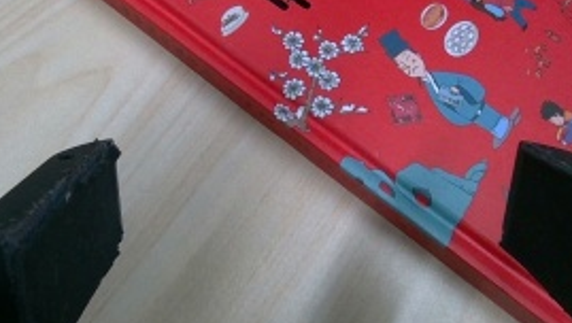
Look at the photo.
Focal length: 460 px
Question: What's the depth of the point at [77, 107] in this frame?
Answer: 14.0cm.

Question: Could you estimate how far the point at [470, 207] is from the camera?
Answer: 13.5cm.

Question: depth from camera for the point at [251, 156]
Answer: 14.2cm.

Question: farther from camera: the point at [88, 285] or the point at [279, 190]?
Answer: The point at [279, 190].

